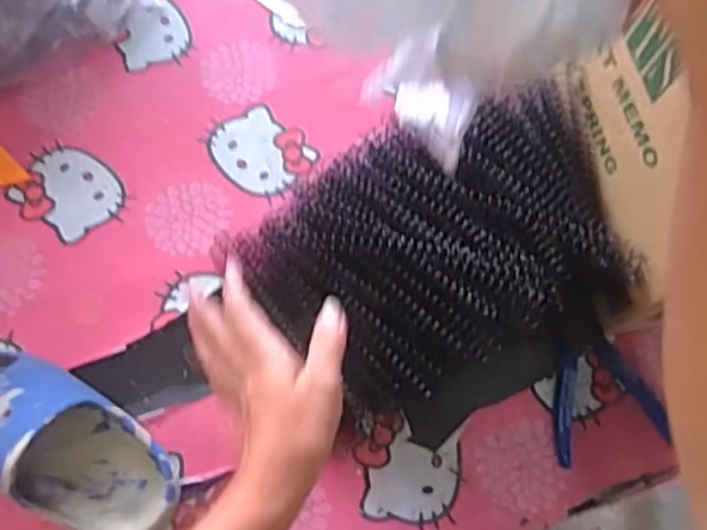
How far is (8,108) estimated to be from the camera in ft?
1.869

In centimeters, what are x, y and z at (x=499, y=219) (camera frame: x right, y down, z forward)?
(9.7, -3.0, 47.0)

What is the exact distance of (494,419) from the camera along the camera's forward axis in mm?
512

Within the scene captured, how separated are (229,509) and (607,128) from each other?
344 mm

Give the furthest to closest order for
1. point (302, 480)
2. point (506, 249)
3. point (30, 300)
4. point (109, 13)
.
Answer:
point (109, 13) > point (30, 300) > point (506, 249) > point (302, 480)

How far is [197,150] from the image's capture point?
569 mm

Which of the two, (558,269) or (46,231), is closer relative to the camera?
(558,269)

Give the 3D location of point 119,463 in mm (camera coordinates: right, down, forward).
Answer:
(-158, 134, 472)

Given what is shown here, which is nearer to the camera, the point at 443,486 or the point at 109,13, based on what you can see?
the point at 443,486

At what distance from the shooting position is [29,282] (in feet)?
1.709

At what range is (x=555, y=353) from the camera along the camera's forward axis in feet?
1.756

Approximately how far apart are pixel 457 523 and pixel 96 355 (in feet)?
0.914

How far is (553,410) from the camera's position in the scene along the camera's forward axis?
51.1cm

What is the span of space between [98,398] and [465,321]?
0.251 m

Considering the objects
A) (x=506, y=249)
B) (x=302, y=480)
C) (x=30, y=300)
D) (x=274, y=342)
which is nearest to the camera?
(x=302, y=480)

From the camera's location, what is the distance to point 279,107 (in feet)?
1.938

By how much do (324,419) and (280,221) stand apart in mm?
173

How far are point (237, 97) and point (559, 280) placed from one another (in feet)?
1.011

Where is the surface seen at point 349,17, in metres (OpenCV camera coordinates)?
(-0.001, -0.093, 0.261)

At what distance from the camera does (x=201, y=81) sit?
0.594 m

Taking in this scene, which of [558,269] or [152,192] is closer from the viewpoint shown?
[558,269]

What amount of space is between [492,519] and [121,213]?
1.164 ft

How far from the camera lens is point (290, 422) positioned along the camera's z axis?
0.386 m
